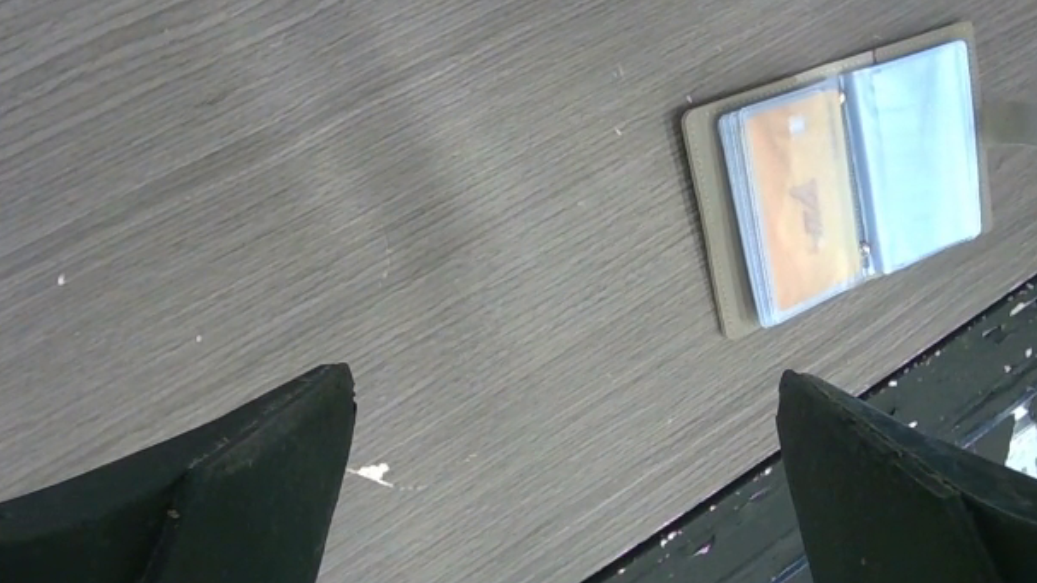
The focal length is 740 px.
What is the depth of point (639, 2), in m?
0.291
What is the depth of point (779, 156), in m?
0.307
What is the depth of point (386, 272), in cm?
27.8
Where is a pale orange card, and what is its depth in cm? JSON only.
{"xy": [795, 130], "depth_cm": 30.9}
